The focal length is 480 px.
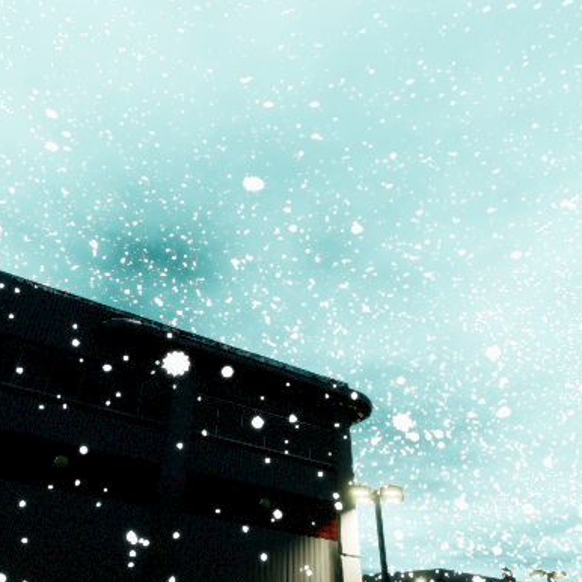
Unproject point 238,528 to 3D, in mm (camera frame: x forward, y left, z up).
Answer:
(18134, 2040, -8833)

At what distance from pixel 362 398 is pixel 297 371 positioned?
352 centimetres

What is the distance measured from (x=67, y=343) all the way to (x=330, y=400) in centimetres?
1171

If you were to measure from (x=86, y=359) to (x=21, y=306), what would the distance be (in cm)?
315

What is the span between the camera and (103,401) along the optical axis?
57.2 ft

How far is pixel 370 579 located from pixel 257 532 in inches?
1653

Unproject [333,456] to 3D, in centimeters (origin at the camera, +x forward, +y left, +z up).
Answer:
(2221, -176, -737)

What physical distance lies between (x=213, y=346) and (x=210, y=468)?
4.71 metres

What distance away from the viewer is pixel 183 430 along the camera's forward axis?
60.4ft

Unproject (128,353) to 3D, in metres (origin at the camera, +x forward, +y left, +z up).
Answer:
(18.81, 6.58, -2.53)

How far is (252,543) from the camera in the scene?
1817 centimetres

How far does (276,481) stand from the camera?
2000cm

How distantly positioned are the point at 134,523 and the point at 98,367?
18.6ft

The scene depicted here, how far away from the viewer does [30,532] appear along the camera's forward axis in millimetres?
14141

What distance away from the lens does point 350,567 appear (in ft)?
65.2

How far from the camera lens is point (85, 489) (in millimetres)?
15607

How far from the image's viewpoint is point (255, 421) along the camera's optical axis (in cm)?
385

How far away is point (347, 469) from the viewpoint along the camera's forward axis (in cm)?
2215
